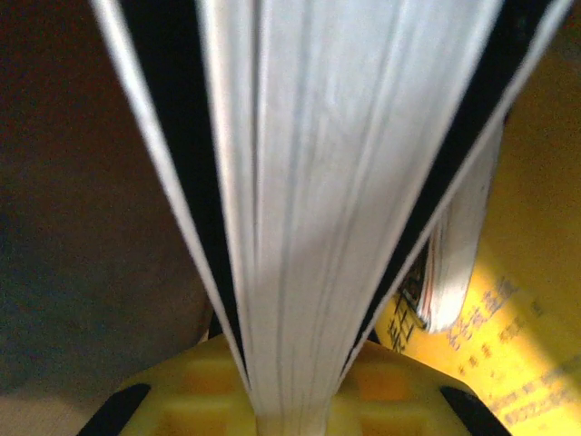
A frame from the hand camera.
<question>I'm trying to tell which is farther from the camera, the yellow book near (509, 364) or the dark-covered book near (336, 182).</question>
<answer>the yellow book</answer>
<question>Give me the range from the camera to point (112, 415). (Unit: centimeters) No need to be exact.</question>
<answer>~6 centimeters</answer>
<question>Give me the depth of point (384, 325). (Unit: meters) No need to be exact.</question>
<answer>~0.16 meters</answer>
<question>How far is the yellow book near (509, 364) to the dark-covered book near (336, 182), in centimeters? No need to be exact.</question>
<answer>~8 centimeters</answer>
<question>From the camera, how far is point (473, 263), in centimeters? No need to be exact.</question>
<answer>~9 centimeters</answer>
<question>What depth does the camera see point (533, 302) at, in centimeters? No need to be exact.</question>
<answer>~8 centimeters</answer>
